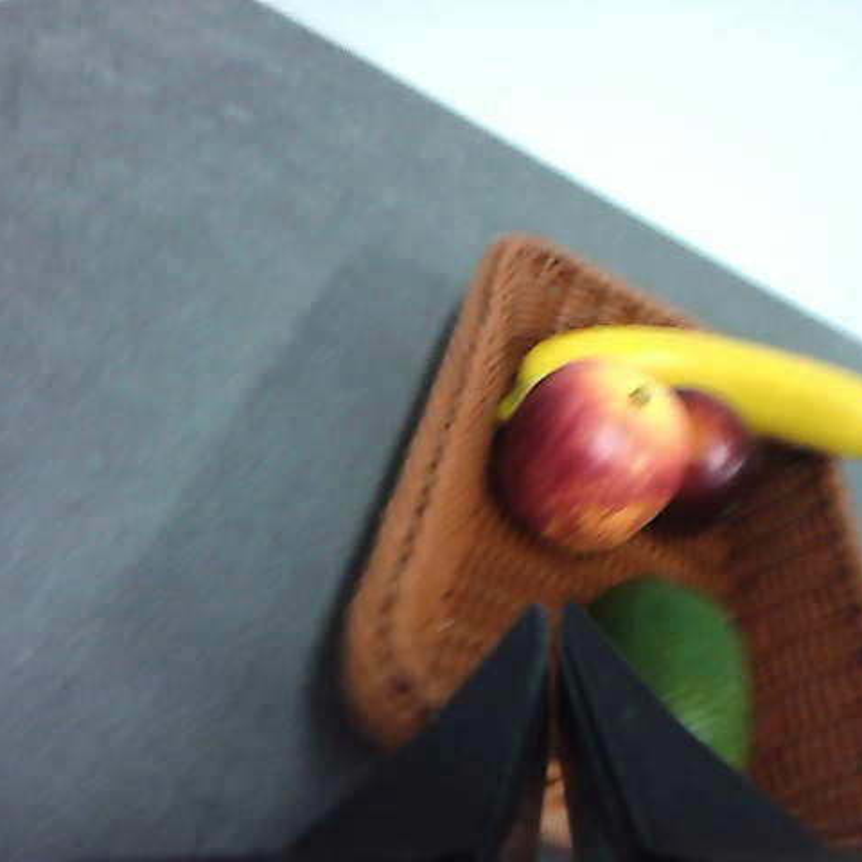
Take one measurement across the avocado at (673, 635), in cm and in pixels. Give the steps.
Actual size ≈ 5.6 cm
Edge pixels: (630, 583), (748, 725)
Size in pixels = √((748 - 630)² + (725 - 583)²) = 185 px
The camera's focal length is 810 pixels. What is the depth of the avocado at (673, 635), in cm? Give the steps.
Distance from the camera = focal length × actual size / size in pixels = 810 × 5.6 / 185 = 24.5 cm
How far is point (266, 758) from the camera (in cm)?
22.3
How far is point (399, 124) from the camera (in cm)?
59.7
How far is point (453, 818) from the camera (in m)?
0.072
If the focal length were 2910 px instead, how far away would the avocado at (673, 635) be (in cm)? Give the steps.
Distance from the camera = focal length × actual size / size in pixels = 2910 × 5.6 / 185 = 88.1 cm
